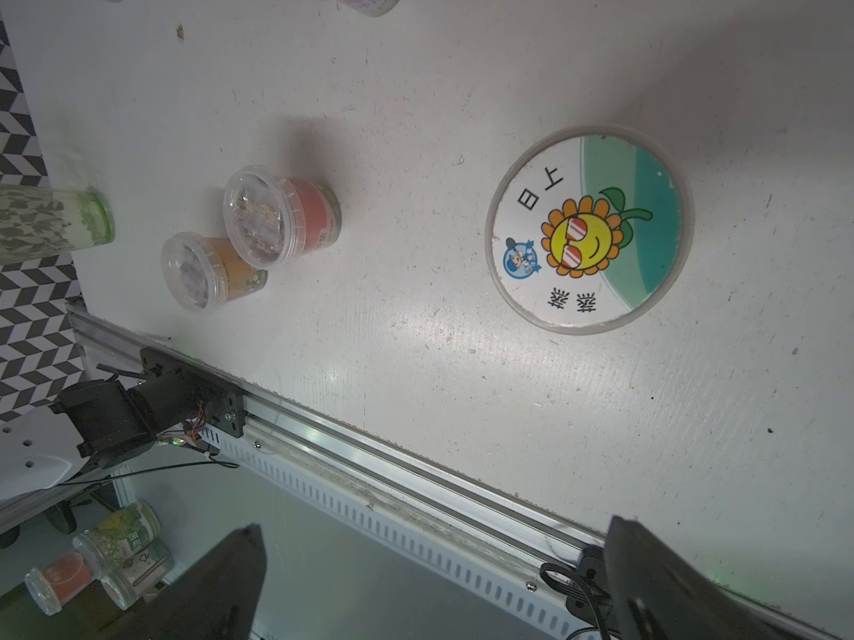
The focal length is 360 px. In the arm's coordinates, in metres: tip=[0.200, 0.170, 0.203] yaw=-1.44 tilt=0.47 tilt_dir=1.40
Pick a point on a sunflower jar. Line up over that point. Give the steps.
Sunflower jar: at (590, 230)
Going straight down, the gripper lands at: (527, 325)
Offset right in the picture ≈ 0.031 m
Offset up in the picture ≈ 0.069 m
Picture right, in the arm's axes = (cos(yaw), sin(yaw)) = (cos(-1.44), sin(-1.44)) = (0.130, -0.991)
Picture up, in the arm's axes = (-sin(yaw), cos(yaw)) = (0.991, 0.130)
Move = offset right × picture right + offset up × picture up = 0.031 × (0.130, -0.991) + 0.069 × (0.991, 0.130) = (0.072, -0.022) m
Target = tip + move = (0.200, 0.170) + (0.072, -0.022) = (0.272, 0.148) m
Distance to move = √(0.072² + (-0.022)²) = 0.075 m
Lined up already (within 0.02 m)? 0.075 ≥ 0.02, so no
